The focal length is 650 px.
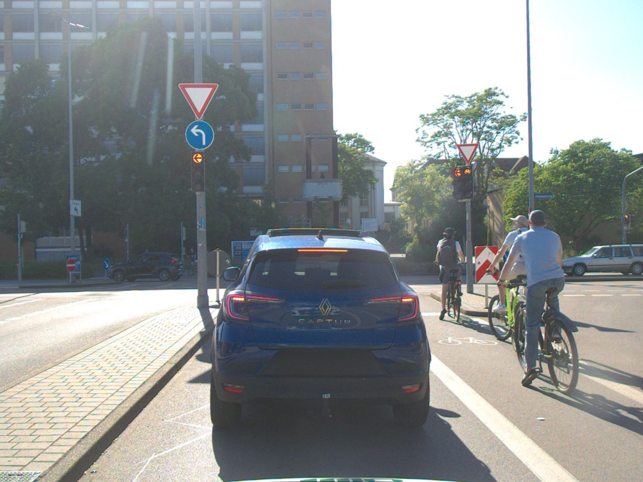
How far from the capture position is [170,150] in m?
50.3

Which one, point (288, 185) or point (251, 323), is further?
point (288, 185)

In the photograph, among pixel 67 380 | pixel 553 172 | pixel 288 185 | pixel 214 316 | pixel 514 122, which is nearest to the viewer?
pixel 67 380

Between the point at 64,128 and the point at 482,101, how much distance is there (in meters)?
40.4

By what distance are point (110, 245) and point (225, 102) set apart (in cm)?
2058

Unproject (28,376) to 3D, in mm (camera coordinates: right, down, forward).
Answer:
(-3325, 1462, 7341)

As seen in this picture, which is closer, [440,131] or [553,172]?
[553,172]

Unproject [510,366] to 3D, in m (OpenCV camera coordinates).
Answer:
(2.32, 1.46, 8.00)

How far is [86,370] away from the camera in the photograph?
6995mm

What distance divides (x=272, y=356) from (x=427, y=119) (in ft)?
220

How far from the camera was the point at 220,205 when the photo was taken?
207 ft

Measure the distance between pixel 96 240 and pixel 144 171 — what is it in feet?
61.3

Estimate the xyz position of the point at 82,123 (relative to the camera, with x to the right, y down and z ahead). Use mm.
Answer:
(-18411, -8646, 49870)

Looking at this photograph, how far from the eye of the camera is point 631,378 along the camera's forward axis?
739 cm

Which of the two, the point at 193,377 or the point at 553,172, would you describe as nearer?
the point at 193,377

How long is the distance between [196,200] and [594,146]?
30.1 metres

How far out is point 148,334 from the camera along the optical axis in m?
9.71

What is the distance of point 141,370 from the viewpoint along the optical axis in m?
7.03

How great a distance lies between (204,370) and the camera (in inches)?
299

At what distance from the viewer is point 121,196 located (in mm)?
49672

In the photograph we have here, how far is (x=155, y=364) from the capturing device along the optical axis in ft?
24.2

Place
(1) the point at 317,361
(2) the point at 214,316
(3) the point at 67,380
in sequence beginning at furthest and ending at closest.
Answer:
1. (2) the point at 214,316
2. (3) the point at 67,380
3. (1) the point at 317,361

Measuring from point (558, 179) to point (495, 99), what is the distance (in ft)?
81.0
